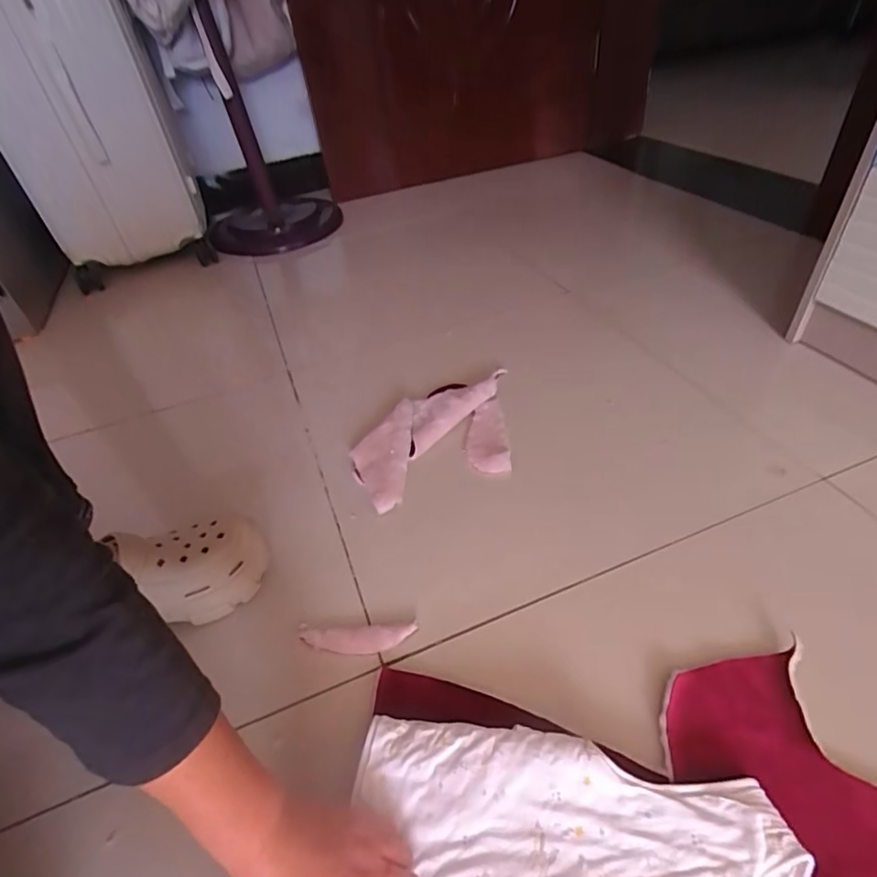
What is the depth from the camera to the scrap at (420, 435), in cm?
74.3
